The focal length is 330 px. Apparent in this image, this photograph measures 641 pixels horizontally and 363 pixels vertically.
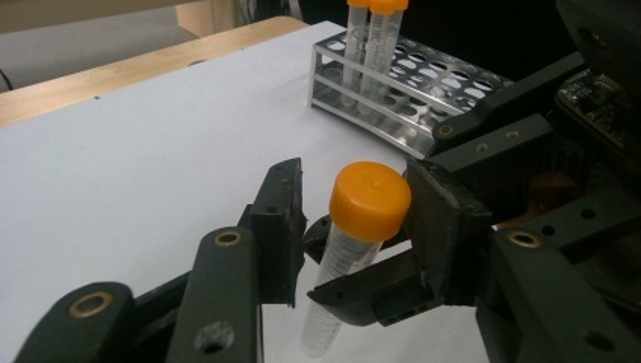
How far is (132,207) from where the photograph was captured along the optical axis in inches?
9.83

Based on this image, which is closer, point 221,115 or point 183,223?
point 183,223

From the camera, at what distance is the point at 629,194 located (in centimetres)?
8.5

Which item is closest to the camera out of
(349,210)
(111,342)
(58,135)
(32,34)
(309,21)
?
(111,342)

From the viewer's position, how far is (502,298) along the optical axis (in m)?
0.06

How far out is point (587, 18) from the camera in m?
0.09

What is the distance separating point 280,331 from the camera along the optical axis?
199 mm

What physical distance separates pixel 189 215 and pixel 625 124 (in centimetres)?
24.9

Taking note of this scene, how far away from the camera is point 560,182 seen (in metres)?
0.12

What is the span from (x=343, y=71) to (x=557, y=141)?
0.25m

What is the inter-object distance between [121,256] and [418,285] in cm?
20.6

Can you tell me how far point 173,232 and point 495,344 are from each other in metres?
0.23

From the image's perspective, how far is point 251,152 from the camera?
312mm

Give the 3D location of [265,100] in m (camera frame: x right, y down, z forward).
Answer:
(-0.063, -0.093, 0.377)

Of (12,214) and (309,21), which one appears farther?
(309,21)

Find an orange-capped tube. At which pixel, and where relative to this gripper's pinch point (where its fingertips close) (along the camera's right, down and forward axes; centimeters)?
(356,233), offset (-0.1, 1.2, -2.6)

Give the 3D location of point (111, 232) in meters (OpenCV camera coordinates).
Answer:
(-0.149, 0.036, 0.233)

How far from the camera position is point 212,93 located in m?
0.38
